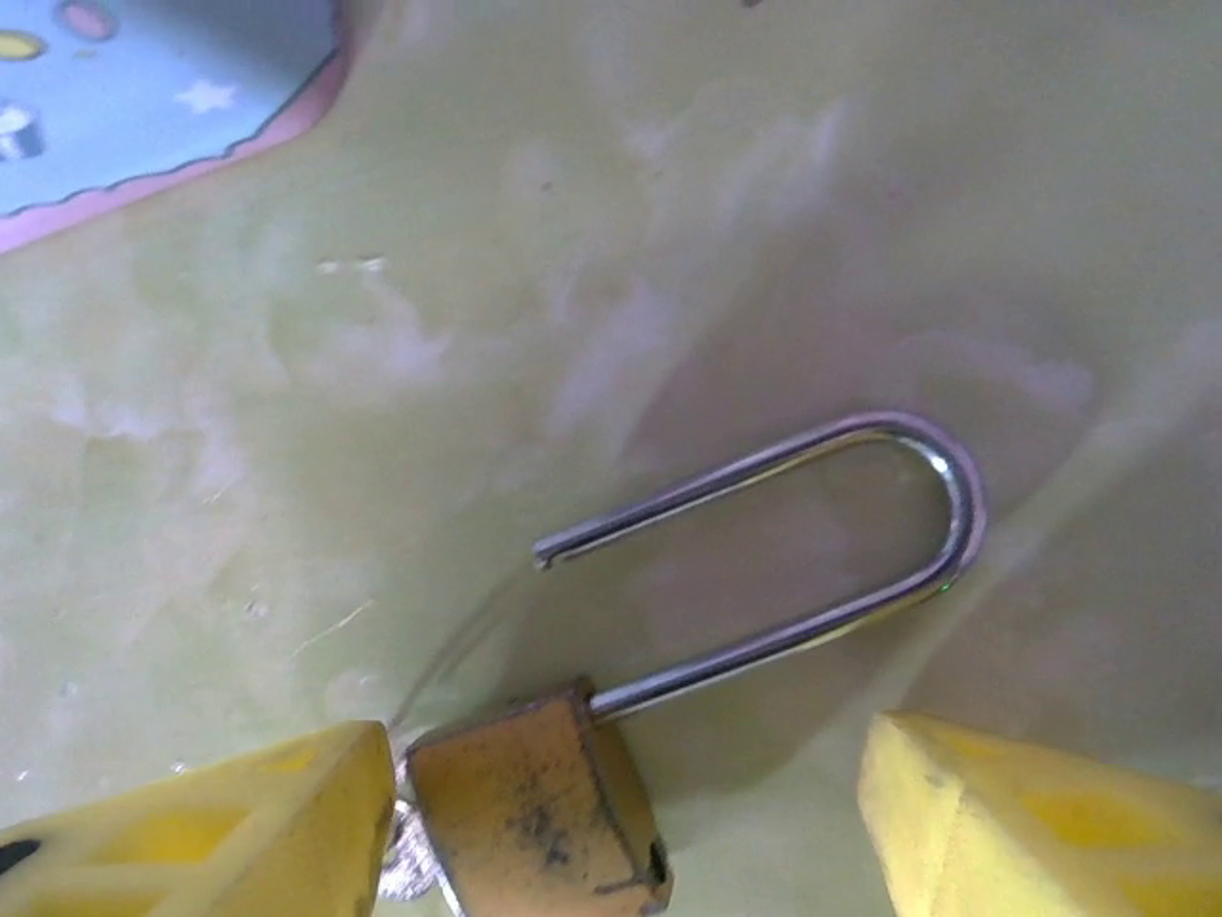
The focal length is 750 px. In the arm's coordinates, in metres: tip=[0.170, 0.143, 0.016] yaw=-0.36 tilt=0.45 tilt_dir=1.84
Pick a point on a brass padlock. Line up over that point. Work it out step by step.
Brass padlock: at (527, 816)
Where the gripper would land: (632, 748)
Error right in the image ≈ -0.012 m
Error up in the image ≈ -0.008 m
Image right, in the arm's axes = (cos(yaw), sin(yaw)) = (cos(-0.36), sin(-0.36)) = (0.936, -0.352)
Image up, in the arm's axes = (-sin(yaw), cos(yaw)) = (0.352, 0.936)
Move = error right × image right + error up × image up = -0.012 × (0.936, -0.352) + (-0.008) × (0.352, 0.936) = (-0.014, -0.003) m
New position = tip + move = (0.170, 0.143) + (-0.014, -0.003) = (0.156, 0.140) m
Distance to move = √((-0.014)² + (-0.003)²) = 0.014 m
Lined up already (within 0.02 m)? 0.014 < 0.02, so yes
